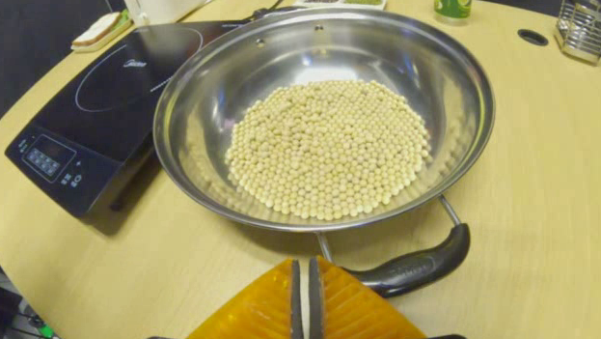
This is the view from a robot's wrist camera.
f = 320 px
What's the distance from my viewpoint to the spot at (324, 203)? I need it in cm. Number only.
23.7
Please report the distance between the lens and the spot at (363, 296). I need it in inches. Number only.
4.4
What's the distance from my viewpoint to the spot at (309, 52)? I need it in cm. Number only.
31.5
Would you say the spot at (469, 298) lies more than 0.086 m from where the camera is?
Yes.
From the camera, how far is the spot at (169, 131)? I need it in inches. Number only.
9.2
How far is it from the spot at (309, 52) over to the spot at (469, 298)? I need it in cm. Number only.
30.6
